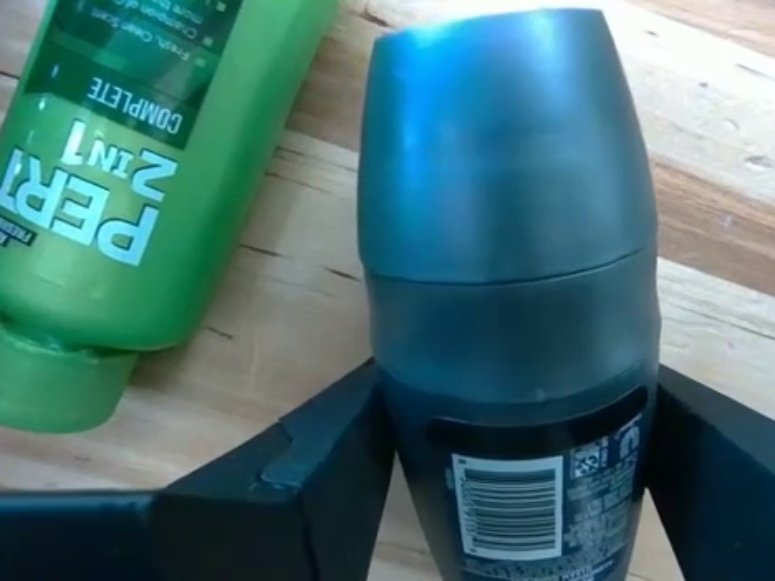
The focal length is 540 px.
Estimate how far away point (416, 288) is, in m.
0.072
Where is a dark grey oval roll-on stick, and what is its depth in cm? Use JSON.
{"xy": [507, 201], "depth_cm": 6.7}
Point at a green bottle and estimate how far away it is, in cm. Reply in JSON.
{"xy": [168, 65], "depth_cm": 8.1}
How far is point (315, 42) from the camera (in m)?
0.093
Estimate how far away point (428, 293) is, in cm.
7.2
